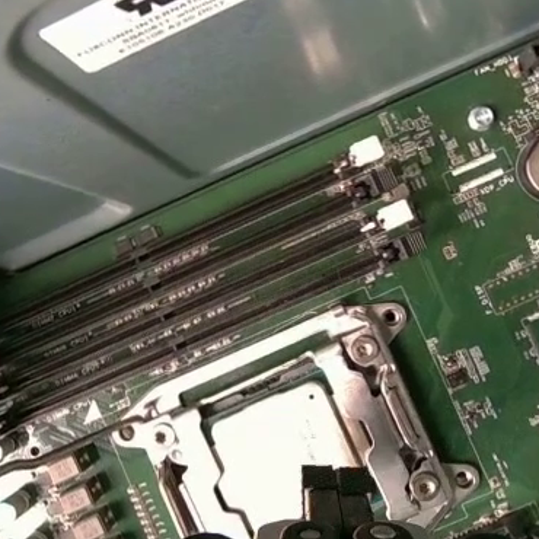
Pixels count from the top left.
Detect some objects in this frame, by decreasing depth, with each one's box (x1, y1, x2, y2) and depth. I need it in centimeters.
1. black RAM slot: [6, 224, 367, 395]; 18.9 cm
2. silver cylindrical capacitor: [0, 485, 36, 520]; 18.4 cm
3. silver screw: [468, 105, 495, 133]; 18.3 cm
4. silver screw: [353, 337, 379, 363]; 18.0 cm
5. silver screw: [412, 472, 440, 501]; 17.7 cm

